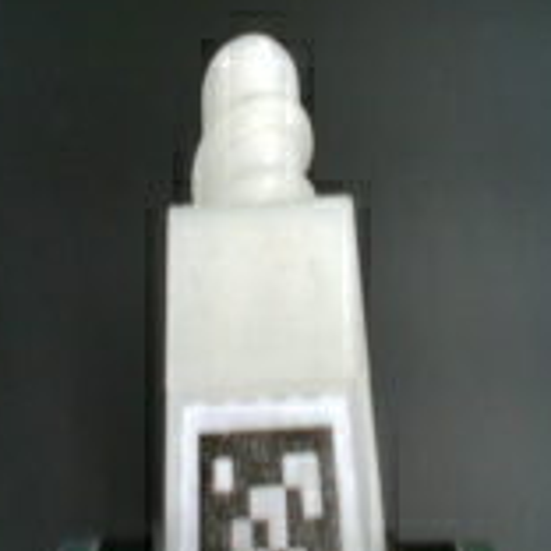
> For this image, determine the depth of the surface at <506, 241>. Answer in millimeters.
approximately 181 mm
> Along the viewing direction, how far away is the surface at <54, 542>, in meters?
approximately 0.148 m
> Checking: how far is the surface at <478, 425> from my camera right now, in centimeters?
approximately 16.8 cm
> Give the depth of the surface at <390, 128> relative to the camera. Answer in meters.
approximately 0.186 m
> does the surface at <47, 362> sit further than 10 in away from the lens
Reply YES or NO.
NO
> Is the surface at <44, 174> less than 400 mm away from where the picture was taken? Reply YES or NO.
YES
